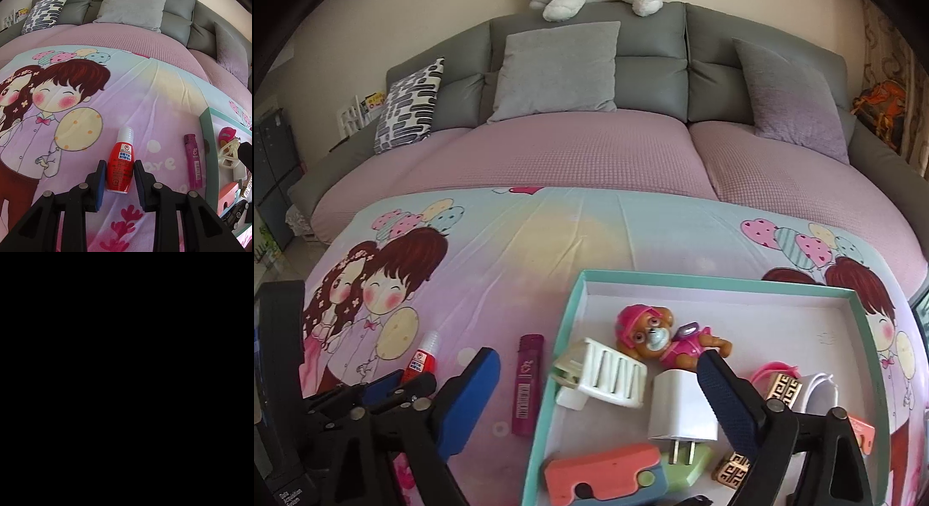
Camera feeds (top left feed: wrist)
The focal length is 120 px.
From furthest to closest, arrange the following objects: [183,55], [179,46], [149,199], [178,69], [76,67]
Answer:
[179,46], [183,55], [178,69], [76,67], [149,199]

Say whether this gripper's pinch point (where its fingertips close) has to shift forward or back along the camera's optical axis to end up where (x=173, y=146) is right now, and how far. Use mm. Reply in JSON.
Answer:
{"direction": "forward", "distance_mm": 25}

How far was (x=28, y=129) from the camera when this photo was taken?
0.127 metres

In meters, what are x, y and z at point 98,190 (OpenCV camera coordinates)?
(-0.018, 0.044, 0.071)

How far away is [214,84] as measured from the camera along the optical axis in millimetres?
377

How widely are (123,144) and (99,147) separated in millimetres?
31

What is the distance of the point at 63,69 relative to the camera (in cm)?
19.2

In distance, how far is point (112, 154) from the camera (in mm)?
119

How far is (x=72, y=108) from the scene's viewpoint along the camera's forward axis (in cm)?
15.5

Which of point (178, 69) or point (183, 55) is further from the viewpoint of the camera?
point (183, 55)

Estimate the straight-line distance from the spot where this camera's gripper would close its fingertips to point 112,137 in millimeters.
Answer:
34

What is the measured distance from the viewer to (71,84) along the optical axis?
6.83 inches

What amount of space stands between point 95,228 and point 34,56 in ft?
1.302

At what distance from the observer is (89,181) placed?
7.9 centimetres

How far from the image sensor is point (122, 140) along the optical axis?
128mm

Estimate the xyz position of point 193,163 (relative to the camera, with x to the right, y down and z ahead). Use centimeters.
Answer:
(9.3, 4.9, 13.7)

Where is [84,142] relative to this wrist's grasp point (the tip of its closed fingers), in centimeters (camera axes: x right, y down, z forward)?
(-4.1, -2.4, 0.7)

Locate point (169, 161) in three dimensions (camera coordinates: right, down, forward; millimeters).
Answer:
(56, 45, 141)

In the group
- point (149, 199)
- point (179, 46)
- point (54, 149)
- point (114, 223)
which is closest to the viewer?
point (149, 199)

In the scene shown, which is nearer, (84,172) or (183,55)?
(84,172)

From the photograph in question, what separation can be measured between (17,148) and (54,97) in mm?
96

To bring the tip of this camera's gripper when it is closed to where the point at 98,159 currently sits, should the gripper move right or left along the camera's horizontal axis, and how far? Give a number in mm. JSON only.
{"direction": "left", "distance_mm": 23}

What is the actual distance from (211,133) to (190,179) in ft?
0.247

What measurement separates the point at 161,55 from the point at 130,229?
17.05 inches

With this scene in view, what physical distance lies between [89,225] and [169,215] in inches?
3.50

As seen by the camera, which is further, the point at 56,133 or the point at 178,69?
the point at 178,69

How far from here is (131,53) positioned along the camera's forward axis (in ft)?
0.910
